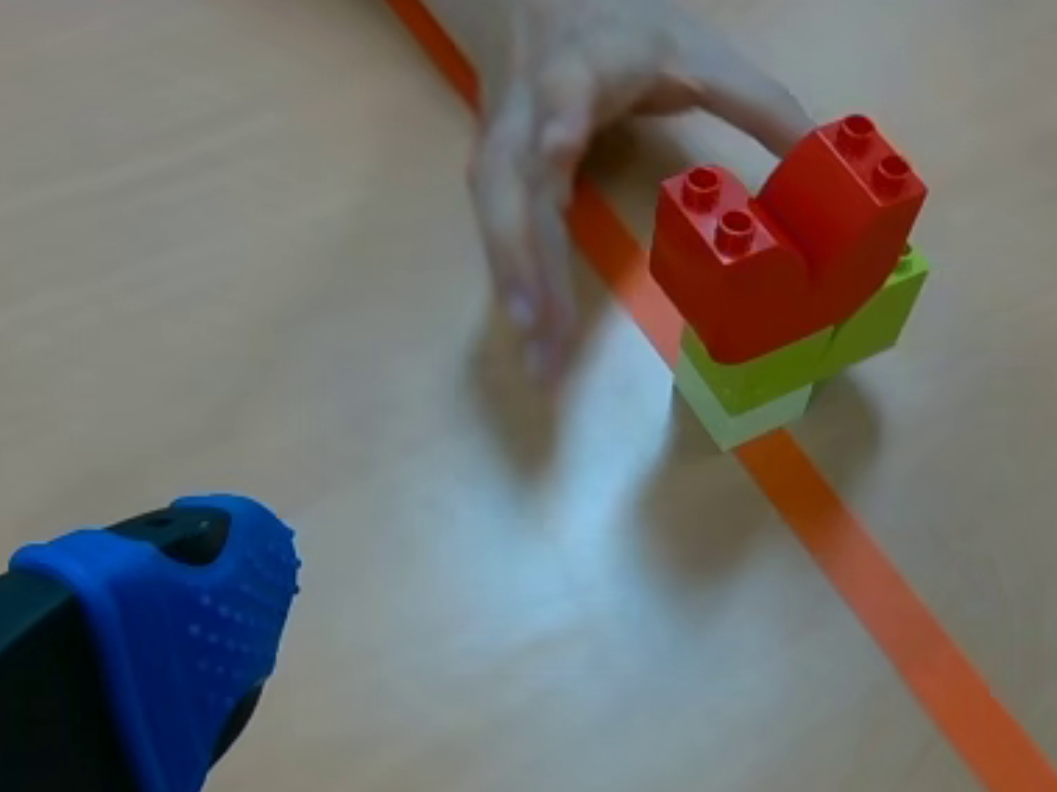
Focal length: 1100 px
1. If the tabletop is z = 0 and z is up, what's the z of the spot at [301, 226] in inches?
Its height is 0.0 inches.
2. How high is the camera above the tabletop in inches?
The camera is at 11.8 inches.
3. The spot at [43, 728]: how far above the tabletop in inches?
Its height is 8.6 inches.
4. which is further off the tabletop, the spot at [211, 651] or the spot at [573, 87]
It's the spot at [211, 651].
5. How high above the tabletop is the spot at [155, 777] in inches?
It's 8.1 inches up.
